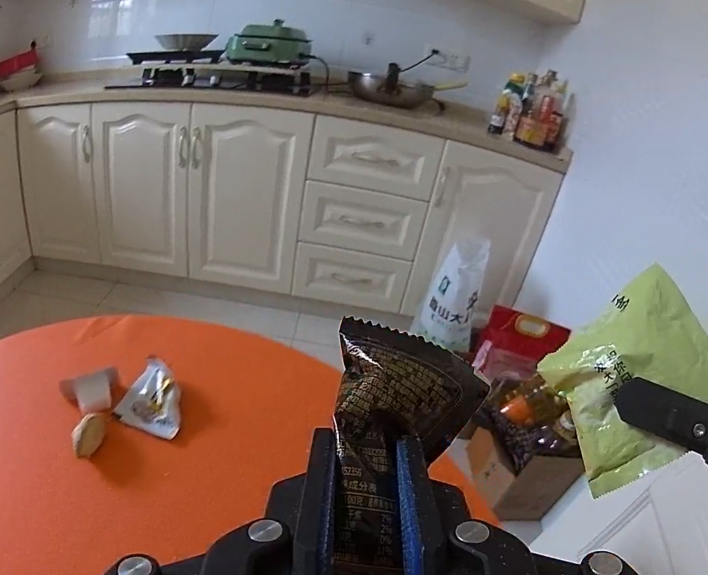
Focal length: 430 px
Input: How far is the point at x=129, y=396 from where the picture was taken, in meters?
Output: about 0.343 m
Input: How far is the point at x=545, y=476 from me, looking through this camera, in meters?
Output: about 0.934 m
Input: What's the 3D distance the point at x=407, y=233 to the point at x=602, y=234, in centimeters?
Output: about 63.2 cm
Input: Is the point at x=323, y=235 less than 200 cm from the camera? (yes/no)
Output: yes
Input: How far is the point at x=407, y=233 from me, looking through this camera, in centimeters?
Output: about 147.7 cm
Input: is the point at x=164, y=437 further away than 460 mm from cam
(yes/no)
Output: no
